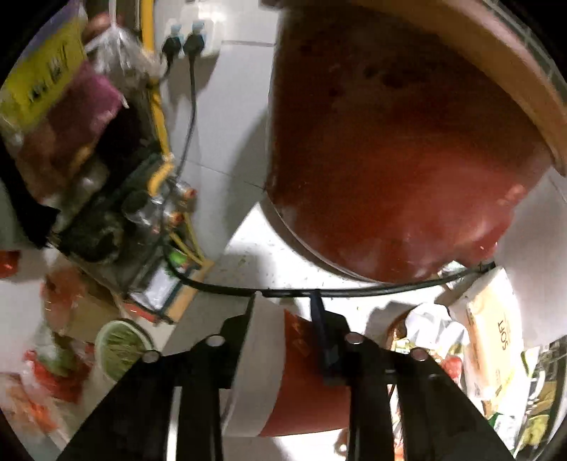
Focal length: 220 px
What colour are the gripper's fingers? Black
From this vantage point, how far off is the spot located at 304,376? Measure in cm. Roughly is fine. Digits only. 8
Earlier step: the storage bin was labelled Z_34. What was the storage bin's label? Z_34
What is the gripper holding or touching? A red and white object is between its fingers, though it's not clear whether they are gripping it.
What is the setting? It is a cluttered white surface against a pale wall, with packets and other items around.
